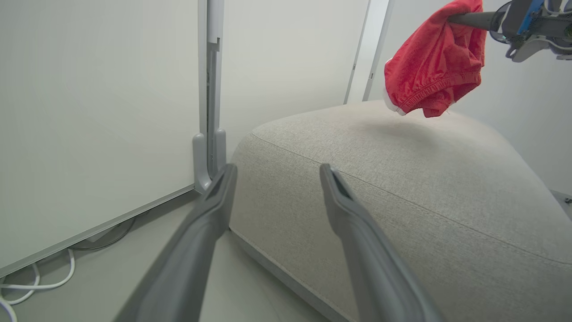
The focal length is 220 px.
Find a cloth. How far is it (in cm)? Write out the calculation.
Pixel: (434, 66)
Edges: (415, 32), (469, 91)
Size in pixels = sqrt((469 - 415)**2 + (91 - 32)**2) = 80 px
True size ~ 13.8 cm
Depth = focal length * true size / size in pixels = 220 * 13.8 / 80 = 38.0 cm
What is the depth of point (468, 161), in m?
0.34
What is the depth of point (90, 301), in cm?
40.5
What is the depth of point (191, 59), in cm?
53.6
